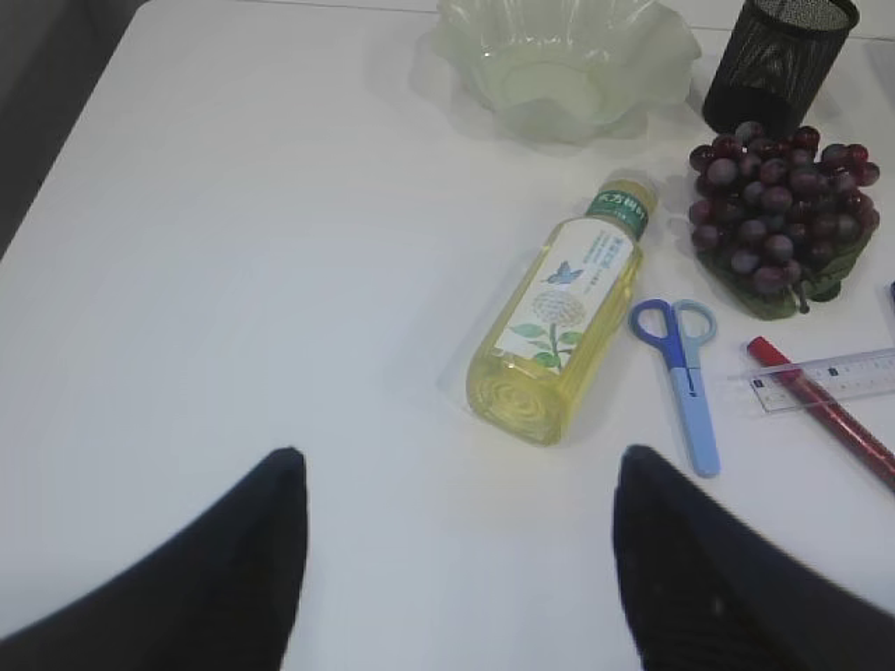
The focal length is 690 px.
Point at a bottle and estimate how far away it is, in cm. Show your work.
Pixel: (562, 320)
Edges: (522, 282), (617, 329)
Apparent size = √((617 − 522)² + (329 − 282)²) = 106 px
True size ≈ 6.1 cm
Distance from the camera = focal length × true size / apparent size = 690 × 6.1 / 106 = 39.7 cm
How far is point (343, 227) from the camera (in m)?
0.491
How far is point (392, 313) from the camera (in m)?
0.445
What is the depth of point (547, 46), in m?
0.633
